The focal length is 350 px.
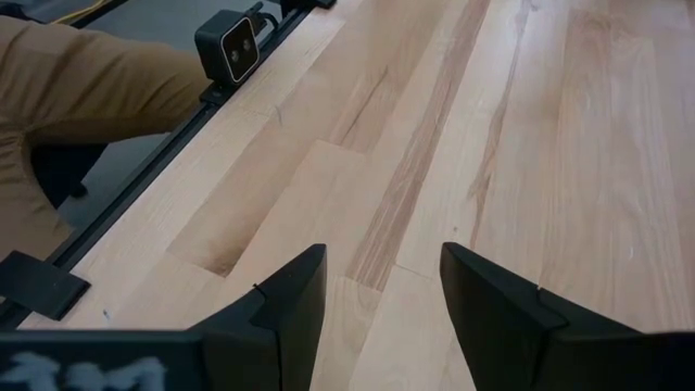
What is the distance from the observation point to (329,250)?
23.5 centimetres

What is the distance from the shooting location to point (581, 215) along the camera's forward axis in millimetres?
261

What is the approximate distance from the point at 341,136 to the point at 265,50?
13.8 cm

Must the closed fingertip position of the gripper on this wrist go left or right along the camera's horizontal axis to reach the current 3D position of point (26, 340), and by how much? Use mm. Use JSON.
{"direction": "left", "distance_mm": 42}

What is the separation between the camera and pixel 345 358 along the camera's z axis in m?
0.198

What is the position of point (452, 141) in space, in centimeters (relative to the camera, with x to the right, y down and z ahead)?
(8.7, -4.7, 29.6)

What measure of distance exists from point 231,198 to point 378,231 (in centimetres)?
10.8

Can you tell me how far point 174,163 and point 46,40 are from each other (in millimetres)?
430

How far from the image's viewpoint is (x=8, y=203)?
1.519ft

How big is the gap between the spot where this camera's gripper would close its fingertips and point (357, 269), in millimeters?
123

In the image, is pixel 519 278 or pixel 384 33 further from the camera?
pixel 384 33

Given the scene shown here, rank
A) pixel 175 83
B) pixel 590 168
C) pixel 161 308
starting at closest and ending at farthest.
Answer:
pixel 161 308 → pixel 590 168 → pixel 175 83

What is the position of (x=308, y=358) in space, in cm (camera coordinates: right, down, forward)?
(-0.9, 3.7, 8.1)

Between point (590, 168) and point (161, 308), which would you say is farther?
point (590, 168)

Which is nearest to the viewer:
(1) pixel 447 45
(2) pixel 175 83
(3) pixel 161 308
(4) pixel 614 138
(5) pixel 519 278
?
(5) pixel 519 278

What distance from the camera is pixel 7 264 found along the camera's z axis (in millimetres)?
212

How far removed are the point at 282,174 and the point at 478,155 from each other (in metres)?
0.159

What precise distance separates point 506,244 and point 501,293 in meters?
0.192

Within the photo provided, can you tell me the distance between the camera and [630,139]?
30.9 centimetres

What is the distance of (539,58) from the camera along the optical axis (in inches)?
14.54

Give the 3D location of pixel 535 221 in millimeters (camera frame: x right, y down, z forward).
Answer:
(137, 17, 257)

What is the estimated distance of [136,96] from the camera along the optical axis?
0.538m

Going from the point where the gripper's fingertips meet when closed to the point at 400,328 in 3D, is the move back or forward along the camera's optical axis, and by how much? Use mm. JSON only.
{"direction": "forward", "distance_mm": 100}

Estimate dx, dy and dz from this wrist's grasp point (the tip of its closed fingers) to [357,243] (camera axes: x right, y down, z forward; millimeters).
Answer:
(-5, 13, 130)

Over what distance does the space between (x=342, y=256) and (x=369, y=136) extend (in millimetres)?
112

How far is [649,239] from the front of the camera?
25.3 cm
